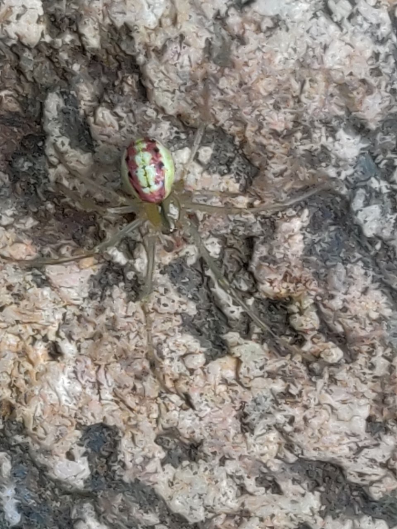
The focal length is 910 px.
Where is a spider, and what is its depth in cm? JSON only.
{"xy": [162, 215], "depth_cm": 5.6}
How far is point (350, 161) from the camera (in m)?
0.054
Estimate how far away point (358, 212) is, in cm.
5.4
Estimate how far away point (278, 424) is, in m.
0.056
